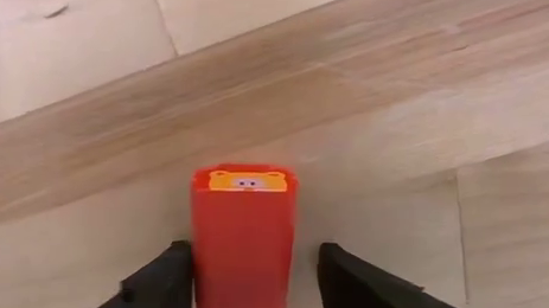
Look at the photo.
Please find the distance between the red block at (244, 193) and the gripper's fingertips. Approximately 3.4 cm
